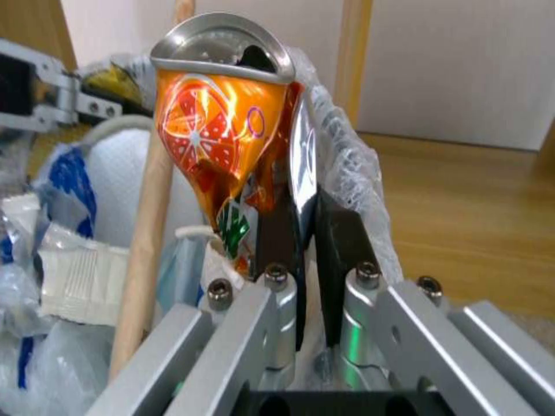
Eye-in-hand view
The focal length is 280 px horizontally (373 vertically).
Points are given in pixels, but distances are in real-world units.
Straight-line distance, the point at <509, 306> to the point at <504, 204>?
About 6.8 inches apart.
From where this photo was taken, how far away is the point at <509, 306>?
Its depth is about 20.9 inches.
Range to the point at <504, 159>?
The camera is 29.2 inches from the point at <504, 159>.
Seen from the camera, which is farther off, the point at <513, 243> or the point at <504, 204>?
The more distant is the point at <504, 204>.
Is distance camera to the point at <497, 256> smaller than 40 inches?
Yes.
how far away is the point at <498, 243> from the camera in this shot
Roughly 20.6 inches from the viewpoint.
How far into the scene is the point at <316, 19>, counting from the camera?
Somewhere near 32.9 inches.
distance from the point at <504, 159> to the point at <316, 19>?
They're about 23.5 inches apart.
